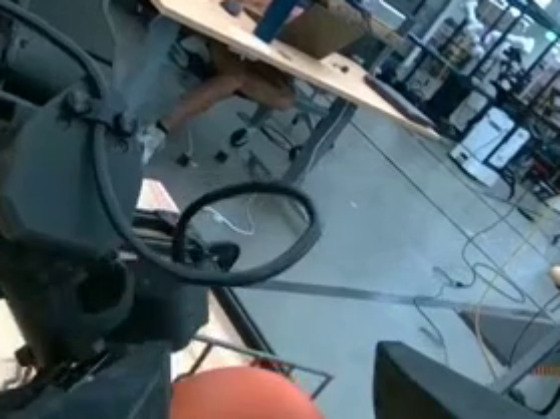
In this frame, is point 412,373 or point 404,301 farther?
point 404,301

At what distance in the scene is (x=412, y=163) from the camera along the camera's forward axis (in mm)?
5608

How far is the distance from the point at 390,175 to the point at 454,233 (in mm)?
672

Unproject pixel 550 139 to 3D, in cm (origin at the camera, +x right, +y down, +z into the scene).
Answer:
(213.1, -54.7, 545.9)

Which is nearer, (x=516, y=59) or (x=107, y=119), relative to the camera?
(x=107, y=119)

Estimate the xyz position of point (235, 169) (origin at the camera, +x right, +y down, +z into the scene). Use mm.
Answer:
(-250, -213, 3537)

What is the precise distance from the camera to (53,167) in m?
0.270

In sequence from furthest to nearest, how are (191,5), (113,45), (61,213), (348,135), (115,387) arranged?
1. (348,135)
2. (191,5)
3. (113,45)
4. (61,213)
5. (115,387)

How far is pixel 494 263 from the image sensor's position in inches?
187.97

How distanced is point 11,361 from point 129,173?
36.1 cm

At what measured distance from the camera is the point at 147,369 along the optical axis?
0.290 feet

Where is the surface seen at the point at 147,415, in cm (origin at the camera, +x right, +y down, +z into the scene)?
(-1.7, 2.6, 8.0)

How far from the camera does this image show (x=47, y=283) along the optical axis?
0.324m

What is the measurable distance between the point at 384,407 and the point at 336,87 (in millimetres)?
2785

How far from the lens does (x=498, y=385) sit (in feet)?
9.465

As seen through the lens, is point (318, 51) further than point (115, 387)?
Yes

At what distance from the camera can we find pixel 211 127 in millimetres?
3650

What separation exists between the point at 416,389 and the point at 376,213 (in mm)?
4334

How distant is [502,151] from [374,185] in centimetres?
132.0

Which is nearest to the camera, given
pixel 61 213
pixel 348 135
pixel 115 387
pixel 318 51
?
pixel 115 387

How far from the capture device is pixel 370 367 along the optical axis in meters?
2.699

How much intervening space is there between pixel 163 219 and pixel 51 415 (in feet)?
2.775

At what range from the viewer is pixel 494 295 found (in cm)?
437.2
